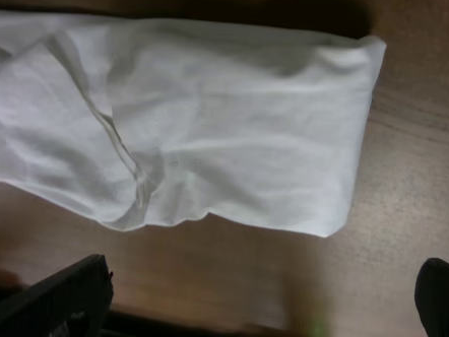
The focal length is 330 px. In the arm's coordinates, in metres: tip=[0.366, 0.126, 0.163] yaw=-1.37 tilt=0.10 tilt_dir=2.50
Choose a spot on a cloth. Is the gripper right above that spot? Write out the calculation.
Cloth: pixel (161, 122)
Spot straight below the gripper: (280, 112)
Offset right in the image ≈ -0.081 m
Offset up in the image ≈ -0.014 m
Image right, in the arm's axes = (cos(yaw), sin(yaw)) = (cos(-1.37), sin(-1.37)) = (0.199, -0.980)
Image up, in the arm's axes = (-sin(yaw), cos(yaw)) = (0.980, 0.199)
Move = offset right × image right + offset up × image up = -0.081 × (0.199, -0.980) + (-0.014) × (0.980, 0.199) = (-0.030, 0.077) m
Goal = tip + move = (0.366, 0.126) + (-0.030, 0.077) = (0.336, 0.203) m
Distance to move = √((-0.030)² + 0.077²) = 0.083 m
Lined up (within 0.02 m)? 0.083 ≥ 0.02, so no
